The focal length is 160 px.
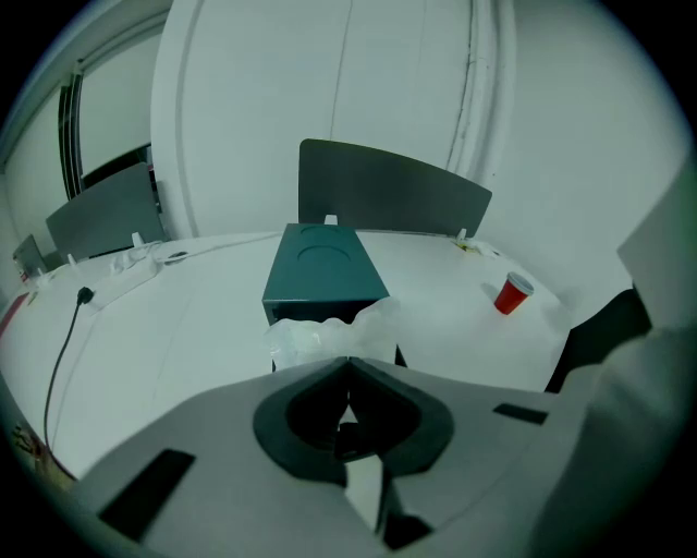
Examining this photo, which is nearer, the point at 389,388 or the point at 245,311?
the point at 389,388

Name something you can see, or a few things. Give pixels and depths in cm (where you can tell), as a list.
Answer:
- grey divider panel [391, 190]: 46.0 cm
- dark teal box [323, 273]: 22.1 cm
- red cup [512, 292]

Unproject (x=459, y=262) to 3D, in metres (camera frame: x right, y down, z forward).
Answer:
(0.362, -0.054, 0.478)

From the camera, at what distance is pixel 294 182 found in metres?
0.464

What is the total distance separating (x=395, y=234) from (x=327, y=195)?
11.10 inches

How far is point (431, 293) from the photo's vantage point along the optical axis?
0.328 meters

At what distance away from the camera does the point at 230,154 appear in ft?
1.146

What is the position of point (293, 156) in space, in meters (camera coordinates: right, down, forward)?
(-0.165, -0.368, 0.415)

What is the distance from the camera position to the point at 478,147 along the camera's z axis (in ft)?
1.739

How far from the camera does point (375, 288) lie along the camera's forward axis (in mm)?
209

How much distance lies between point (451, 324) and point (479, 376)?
10.2 cm

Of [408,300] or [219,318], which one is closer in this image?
[219,318]

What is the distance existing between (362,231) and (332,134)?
32.6 centimetres

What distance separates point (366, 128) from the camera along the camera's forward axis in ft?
1.367

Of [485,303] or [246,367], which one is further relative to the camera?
[485,303]

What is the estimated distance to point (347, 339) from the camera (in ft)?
0.417

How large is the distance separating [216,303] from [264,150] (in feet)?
1.451

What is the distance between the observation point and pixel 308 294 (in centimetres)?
18.4
